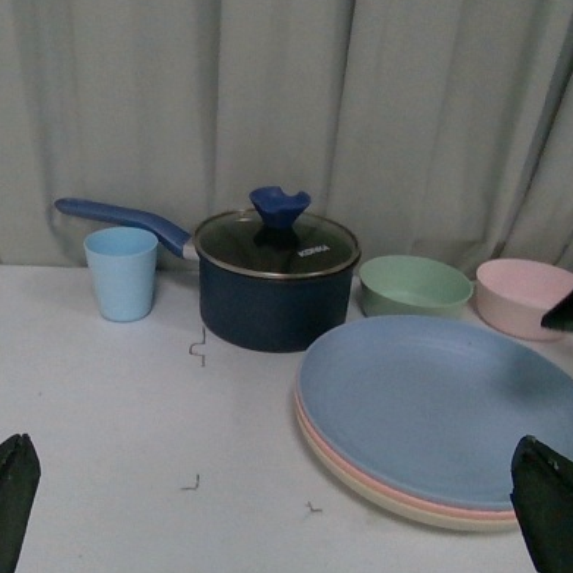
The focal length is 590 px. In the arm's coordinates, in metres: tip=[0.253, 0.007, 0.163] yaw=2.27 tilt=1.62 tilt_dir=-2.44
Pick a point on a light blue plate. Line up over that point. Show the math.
Light blue plate: pixel (425, 403)
Spot straight below the gripper: below the picture
Error right in the picture: about 0.187 m
Error up in the picture: about 0.333 m
Picture right, in the arm's axes = (cos(yaw), sin(yaw)) = (cos(2.27), sin(2.27)) = (-0.644, 0.765)
Picture up, in the arm's axes = (-sin(yaw), cos(yaw)) = (-0.765, -0.644)
Move = error right * picture right + error up * picture up = 0.187 * (-0.644, 0.765) + 0.333 * (-0.765, -0.644) = (-0.375, -0.071) m
Goal = tip + move = (0.253, 0.007) + (-0.375, -0.071) = (-0.122, -0.064) m
Distance to move = sqrt((-0.375)^2 + (-0.071)^2) = 0.382 m
Lined up to begin with (within 0.02 m)? 0.382 >= 0.02, so no
